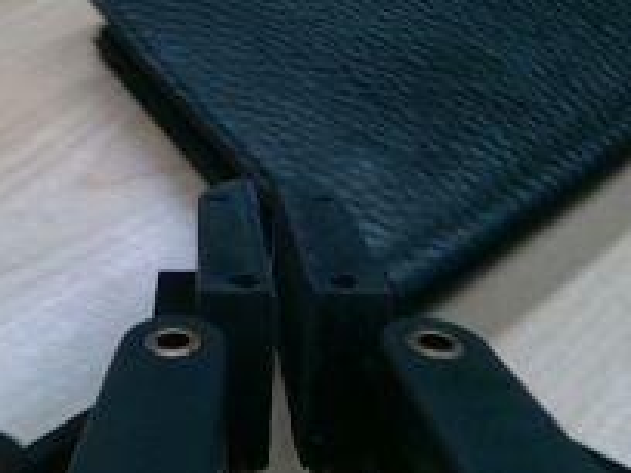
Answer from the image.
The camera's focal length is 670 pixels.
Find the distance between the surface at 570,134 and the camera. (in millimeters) 125 mm
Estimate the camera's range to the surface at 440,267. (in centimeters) 10.4 cm
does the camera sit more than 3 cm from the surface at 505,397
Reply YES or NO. YES
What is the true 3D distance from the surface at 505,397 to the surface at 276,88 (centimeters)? 7.6 cm
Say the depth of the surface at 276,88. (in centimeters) 12.5 cm
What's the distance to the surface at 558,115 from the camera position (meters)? 0.128 m
